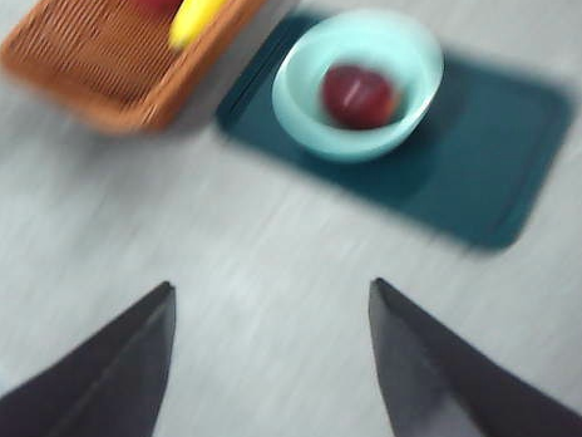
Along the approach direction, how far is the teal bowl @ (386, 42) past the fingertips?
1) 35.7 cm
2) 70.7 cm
1)
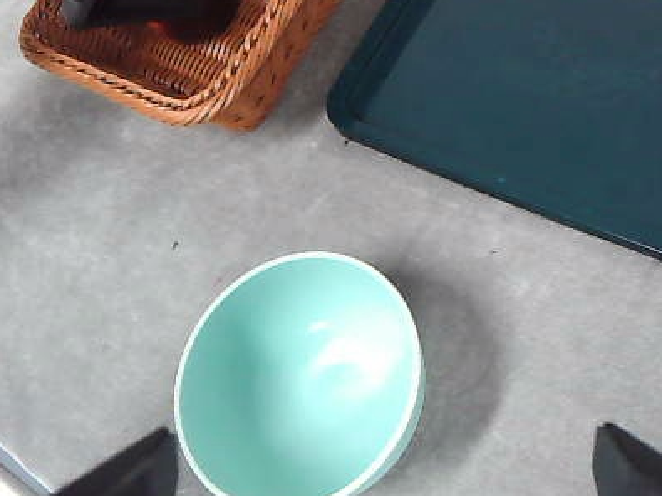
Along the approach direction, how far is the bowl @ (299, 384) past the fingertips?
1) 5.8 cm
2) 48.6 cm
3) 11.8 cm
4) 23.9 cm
4)
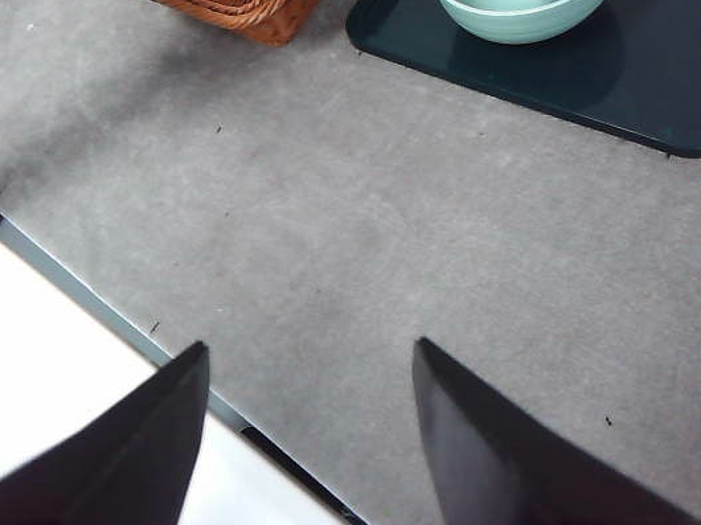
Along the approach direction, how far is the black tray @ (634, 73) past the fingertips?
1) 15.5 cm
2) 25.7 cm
2)
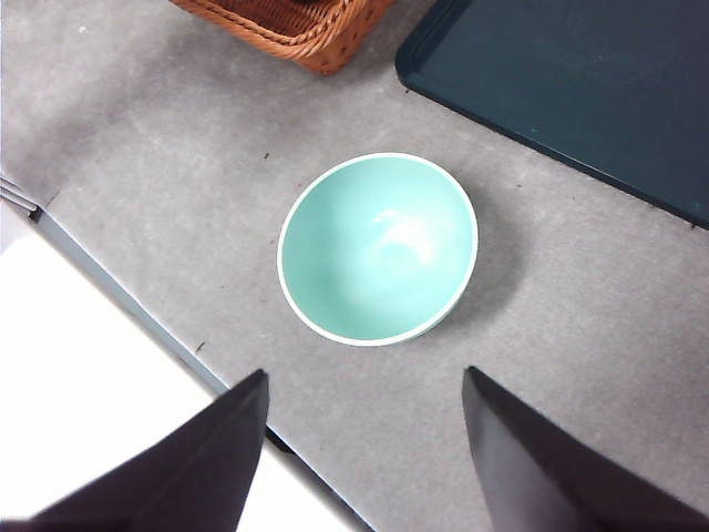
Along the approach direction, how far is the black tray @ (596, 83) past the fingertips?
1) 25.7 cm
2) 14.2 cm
1)
